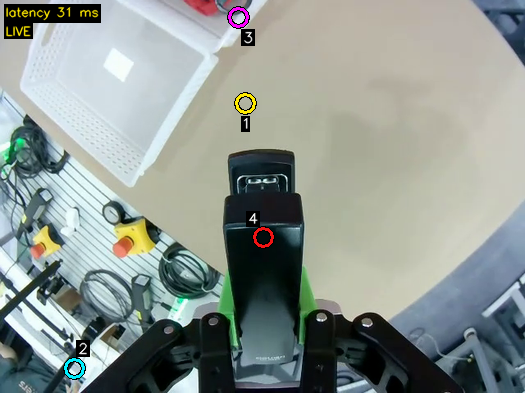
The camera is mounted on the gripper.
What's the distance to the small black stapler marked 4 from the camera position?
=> Somewhere near 0.095m.
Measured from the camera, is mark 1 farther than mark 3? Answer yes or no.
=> Yes.
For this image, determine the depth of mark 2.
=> Somewhere near 0.891m.
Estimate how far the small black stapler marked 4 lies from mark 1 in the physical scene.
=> Around 0.327m.
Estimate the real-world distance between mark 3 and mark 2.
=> Best guess: 1.291m.
